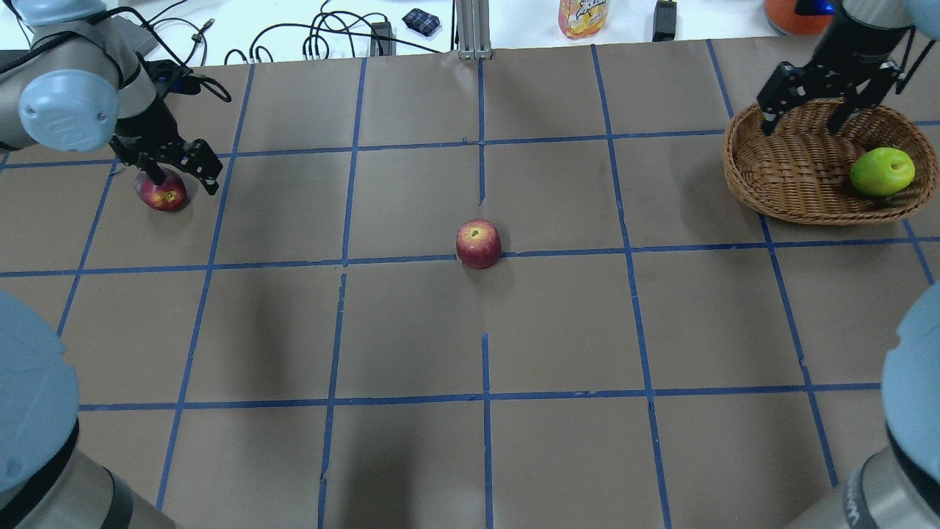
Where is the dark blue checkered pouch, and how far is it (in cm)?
(423, 23), 120.9 cm
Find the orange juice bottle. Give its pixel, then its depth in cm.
(576, 19), 115.4 cm
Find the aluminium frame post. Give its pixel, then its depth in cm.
(472, 15), 96.9 cm
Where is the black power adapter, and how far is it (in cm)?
(664, 16), 116.1 cm
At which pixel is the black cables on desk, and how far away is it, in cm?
(334, 34), 123.0 cm
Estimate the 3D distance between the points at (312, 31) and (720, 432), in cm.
115.7
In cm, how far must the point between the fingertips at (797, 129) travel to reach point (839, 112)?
5.2
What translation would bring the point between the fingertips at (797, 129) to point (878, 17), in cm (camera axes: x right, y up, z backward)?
-2.5, 7.3, 17.2
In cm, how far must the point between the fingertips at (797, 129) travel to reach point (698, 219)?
22.1
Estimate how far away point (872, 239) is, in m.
0.86
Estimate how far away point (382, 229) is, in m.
0.92
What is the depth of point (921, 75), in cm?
99.2
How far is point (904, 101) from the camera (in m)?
0.95
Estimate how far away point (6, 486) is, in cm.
24.7
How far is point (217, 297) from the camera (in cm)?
87.7
